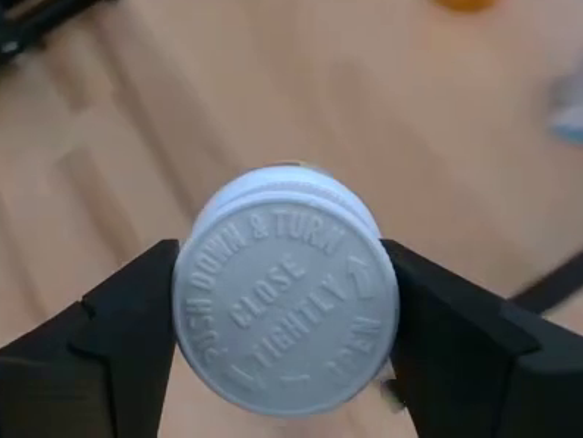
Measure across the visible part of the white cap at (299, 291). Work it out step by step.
True size ≈ 4.0 cm
Edges: (174, 291), (397, 291)
Size in pixels = 397 - 174 = 223 px
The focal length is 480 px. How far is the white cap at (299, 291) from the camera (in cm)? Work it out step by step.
Depth = focal length * true size / size in pixels = 480 * 4.0 / 223 = 8.6 cm
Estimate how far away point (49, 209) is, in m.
0.413
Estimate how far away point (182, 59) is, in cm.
26.8
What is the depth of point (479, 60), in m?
0.240
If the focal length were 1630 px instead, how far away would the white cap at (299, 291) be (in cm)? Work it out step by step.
Depth = focal length * true size / size in pixels = 1630 * 4.0 / 223 = 29.2 cm
